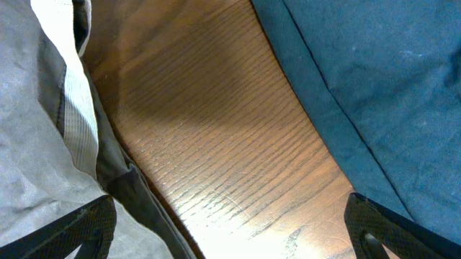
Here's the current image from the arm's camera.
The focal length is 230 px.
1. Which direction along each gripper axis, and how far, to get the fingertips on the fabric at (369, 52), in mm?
Right 109 millimetres, up 50 millimetres, forward 119 millimetres
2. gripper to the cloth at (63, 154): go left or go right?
Left
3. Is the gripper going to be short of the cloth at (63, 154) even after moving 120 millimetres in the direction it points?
No
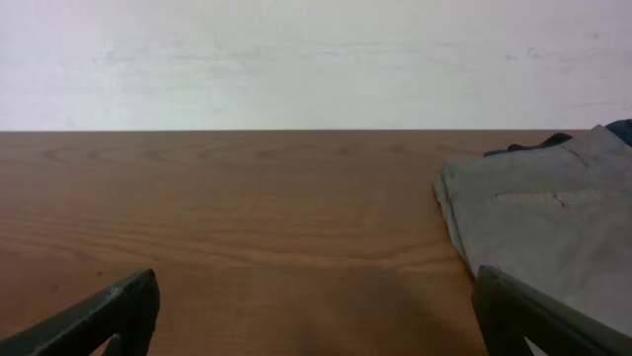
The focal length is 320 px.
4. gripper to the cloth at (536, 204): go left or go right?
Right
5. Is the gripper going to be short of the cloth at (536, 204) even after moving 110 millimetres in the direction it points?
Yes
